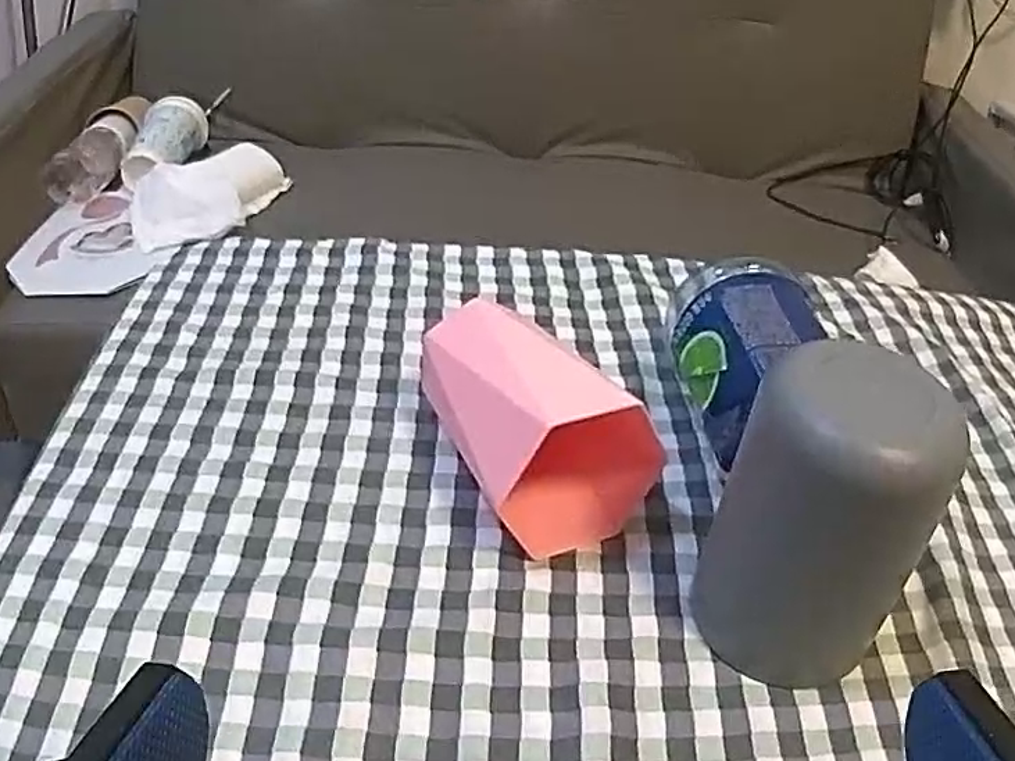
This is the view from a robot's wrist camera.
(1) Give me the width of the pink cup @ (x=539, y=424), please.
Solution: around 0.059 metres
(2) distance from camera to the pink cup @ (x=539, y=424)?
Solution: around 0.279 metres
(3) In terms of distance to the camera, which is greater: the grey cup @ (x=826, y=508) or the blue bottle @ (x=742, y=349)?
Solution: the blue bottle
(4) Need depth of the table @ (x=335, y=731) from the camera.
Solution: around 0.244 metres
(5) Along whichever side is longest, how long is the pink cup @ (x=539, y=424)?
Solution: around 0.109 metres
